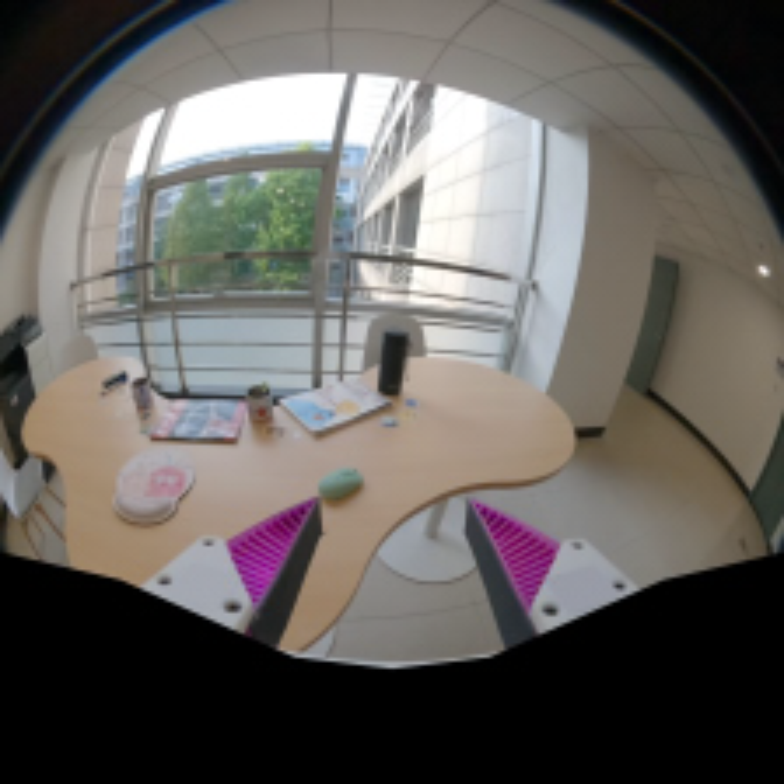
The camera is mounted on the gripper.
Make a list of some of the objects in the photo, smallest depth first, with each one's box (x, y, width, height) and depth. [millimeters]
- pink mouse pad: [112, 448, 84, 77], 483 mm
- green computer mouse: [318, 469, 46, 31], 590 mm
- cup: [133, 378, 21, 42], 705 mm
- colorful magazine: [150, 399, 95, 42], 730 mm
- cup: [245, 385, 28, 39], 751 mm
- colorful magazine: [280, 382, 112, 52], 903 mm
- black cylindrical speaker: [378, 329, 32, 67], 949 mm
- white chair: [364, 315, 63, 56], 1714 mm

